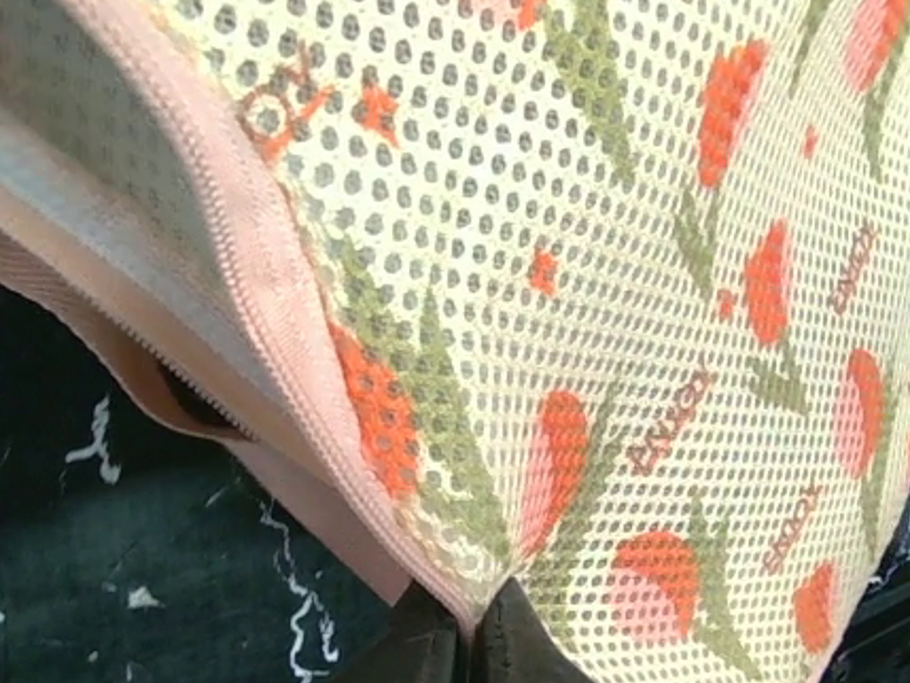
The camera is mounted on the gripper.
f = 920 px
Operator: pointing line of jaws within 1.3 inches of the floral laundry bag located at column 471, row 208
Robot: no
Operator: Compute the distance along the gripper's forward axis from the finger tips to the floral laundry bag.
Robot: 1.0 inches
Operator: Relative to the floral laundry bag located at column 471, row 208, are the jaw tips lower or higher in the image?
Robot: lower
